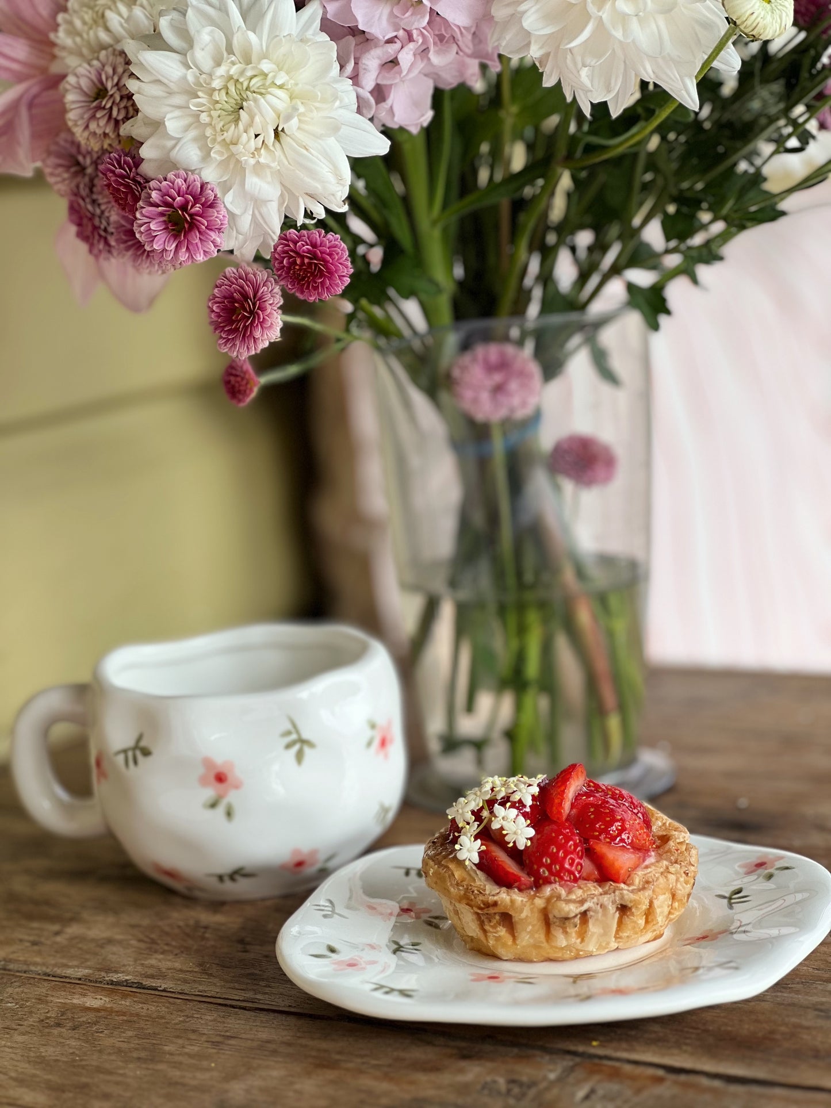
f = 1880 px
**Question:** The white ceramic mug @ <227, 757> — depth? (in inches) Tell me briefly.
**Answer:** 24.1 inches or so.

**Question:** Quick check: how far is the puff pastry tart shell @ <565, 903> from the sliced strawberry @ <609, 822>? (in inches) Tell me briefly.
**Answer:** Best guess: 1.2 inches.

**Question:** Jaw opening for the white ceramic mug @ <227, 757>? (in inches) Tell me briefly.
**Answer:** About 3.5 inches, judging by the image.

**Question:** So how long's the white ceramic mug @ <227, 757>? (in inches) Tell me briefly.
**Answer:** Maybe 5.1 inches.

